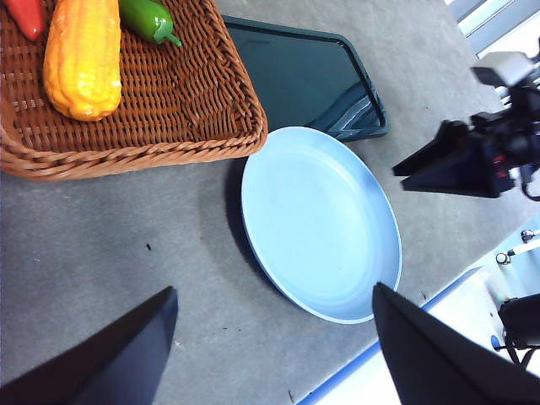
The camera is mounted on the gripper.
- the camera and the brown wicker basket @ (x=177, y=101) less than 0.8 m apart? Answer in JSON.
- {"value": true}
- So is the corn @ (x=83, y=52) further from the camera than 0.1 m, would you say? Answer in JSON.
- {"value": true}
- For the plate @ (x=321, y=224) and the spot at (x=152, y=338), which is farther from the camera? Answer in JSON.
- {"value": "plate @ (x=321, y=224)"}
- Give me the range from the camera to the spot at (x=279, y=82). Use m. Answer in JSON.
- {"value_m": 0.45}
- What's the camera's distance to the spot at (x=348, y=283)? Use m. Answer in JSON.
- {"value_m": 0.39}
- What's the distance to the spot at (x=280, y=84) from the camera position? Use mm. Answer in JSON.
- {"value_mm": 452}
